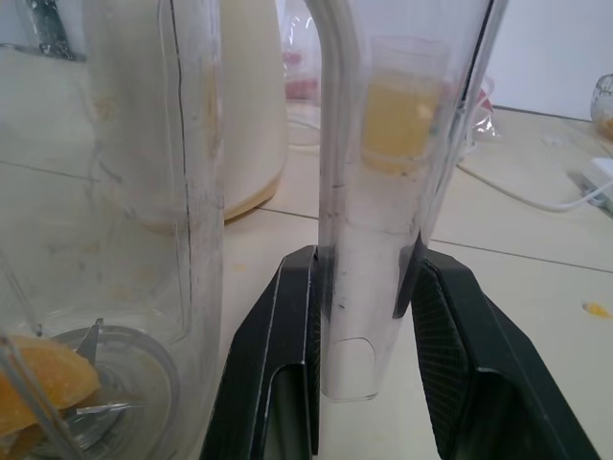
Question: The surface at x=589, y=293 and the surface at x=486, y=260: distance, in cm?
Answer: ~6.4cm

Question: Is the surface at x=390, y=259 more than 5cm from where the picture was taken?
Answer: yes

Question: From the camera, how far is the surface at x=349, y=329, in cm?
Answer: ~8.7cm

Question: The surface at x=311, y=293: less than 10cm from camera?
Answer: yes

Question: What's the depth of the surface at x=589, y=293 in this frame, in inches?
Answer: ~9.5in

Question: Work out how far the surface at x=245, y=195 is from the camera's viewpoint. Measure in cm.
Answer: ~26.5cm

